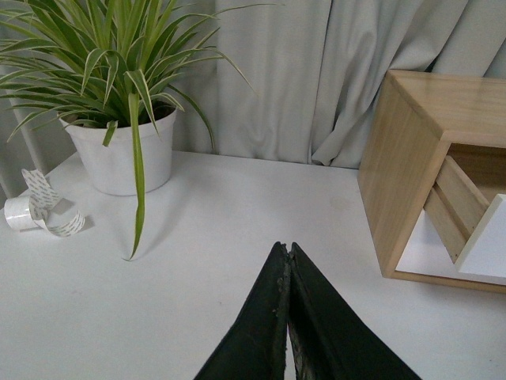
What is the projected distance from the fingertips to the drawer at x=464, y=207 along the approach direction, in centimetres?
About 14.9 centimetres.
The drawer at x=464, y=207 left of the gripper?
Nope.
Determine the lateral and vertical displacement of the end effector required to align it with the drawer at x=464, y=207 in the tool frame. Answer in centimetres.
Right 17.3 centimetres; down 7.8 centimetres.
